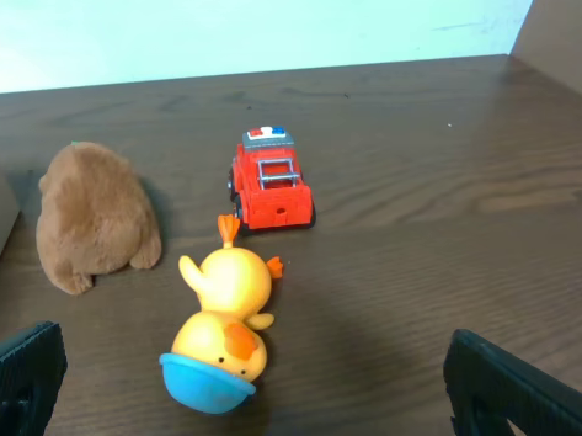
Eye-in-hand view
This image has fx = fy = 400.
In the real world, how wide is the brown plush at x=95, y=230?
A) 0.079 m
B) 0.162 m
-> A)
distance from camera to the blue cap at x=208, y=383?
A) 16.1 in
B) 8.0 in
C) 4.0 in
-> B)
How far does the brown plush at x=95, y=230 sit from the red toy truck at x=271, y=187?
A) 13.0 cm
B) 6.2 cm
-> A)
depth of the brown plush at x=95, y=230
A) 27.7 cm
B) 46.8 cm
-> A)
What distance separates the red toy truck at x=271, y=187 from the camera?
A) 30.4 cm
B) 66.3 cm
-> A)
